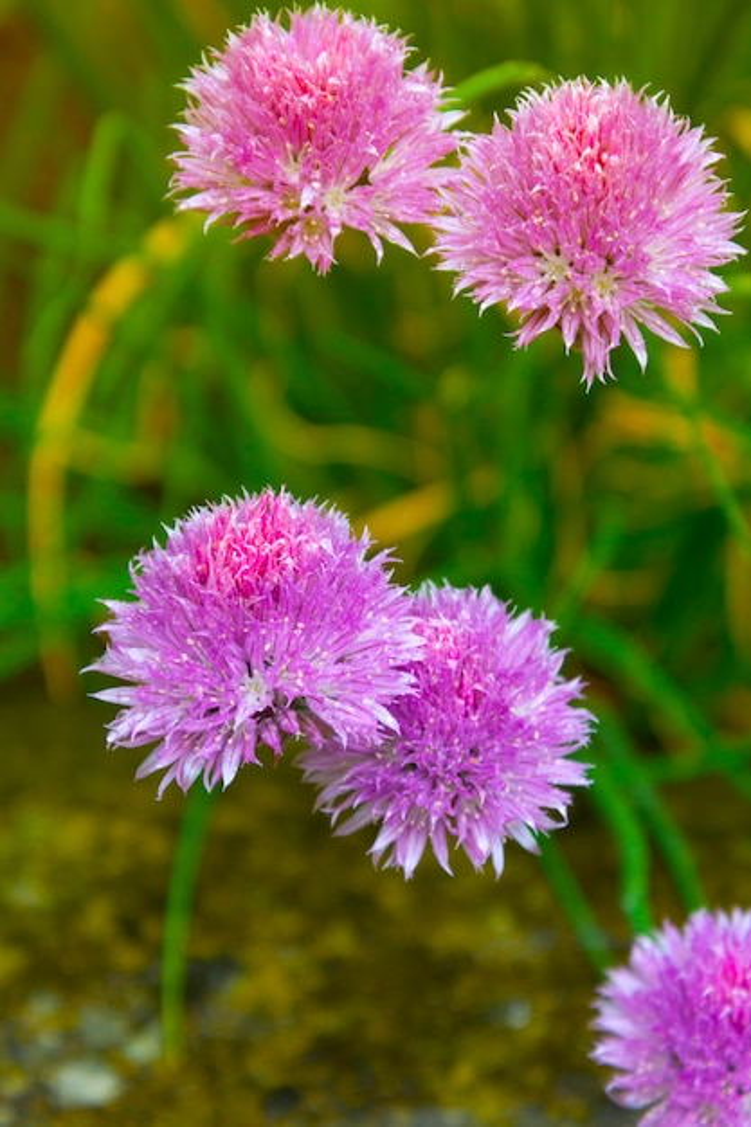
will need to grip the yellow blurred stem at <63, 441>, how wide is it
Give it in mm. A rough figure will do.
6 millimeters.

